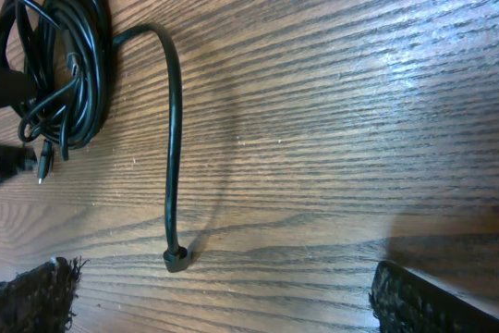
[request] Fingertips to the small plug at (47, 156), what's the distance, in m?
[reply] 0.222 m.
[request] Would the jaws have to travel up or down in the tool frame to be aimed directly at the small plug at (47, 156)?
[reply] Down.
